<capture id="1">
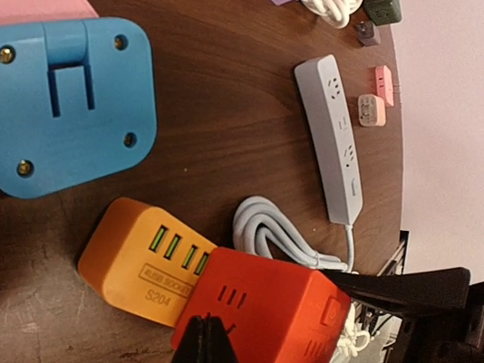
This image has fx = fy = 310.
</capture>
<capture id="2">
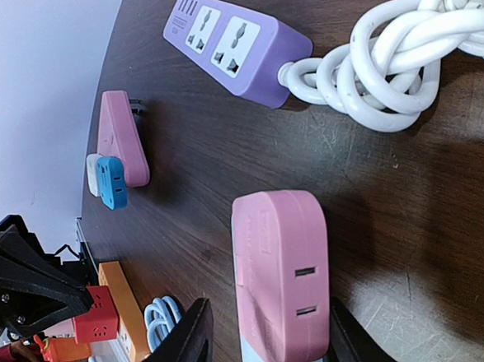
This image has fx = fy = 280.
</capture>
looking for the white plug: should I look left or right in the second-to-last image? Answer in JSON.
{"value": "right"}
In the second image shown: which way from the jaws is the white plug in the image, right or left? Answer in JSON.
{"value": "left"}
